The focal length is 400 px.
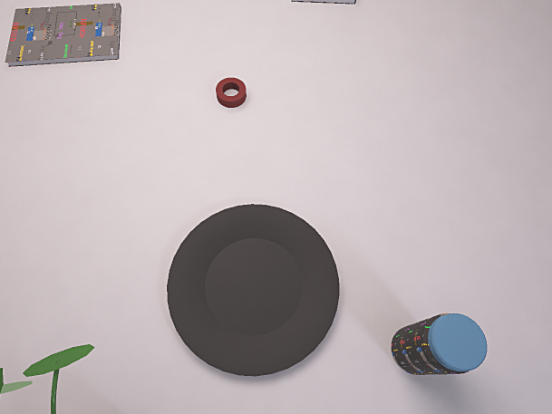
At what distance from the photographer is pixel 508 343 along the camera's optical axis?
0.588 m

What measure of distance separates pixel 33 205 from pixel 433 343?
0.629 meters

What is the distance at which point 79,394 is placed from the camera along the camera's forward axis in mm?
540

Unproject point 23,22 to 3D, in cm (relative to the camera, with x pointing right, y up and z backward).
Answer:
(-51.0, 37.3, -79.0)

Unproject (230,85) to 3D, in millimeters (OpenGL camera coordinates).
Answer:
(-86, 230, -747)

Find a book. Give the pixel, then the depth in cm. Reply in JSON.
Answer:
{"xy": [64, 34], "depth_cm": 78.0}

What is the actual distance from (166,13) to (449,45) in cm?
59.5

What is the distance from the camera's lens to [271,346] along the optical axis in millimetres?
565

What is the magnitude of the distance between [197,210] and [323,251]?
217 millimetres

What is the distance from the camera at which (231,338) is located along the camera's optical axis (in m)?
0.570

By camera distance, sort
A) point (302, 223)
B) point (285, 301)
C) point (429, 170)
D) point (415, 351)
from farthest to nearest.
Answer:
point (429, 170) > point (302, 223) > point (285, 301) > point (415, 351)

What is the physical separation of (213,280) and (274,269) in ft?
0.311

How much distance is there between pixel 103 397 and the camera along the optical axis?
54.0 centimetres

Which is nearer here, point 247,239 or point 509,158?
point 247,239

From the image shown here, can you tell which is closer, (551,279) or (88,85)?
(551,279)

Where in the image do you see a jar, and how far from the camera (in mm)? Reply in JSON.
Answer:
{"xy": [440, 345], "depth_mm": 439}

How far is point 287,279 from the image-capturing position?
61.0 centimetres

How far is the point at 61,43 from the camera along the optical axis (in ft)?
2.530

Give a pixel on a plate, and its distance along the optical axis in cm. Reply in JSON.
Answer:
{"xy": [253, 290], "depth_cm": 60.2}

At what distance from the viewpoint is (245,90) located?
2.406ft
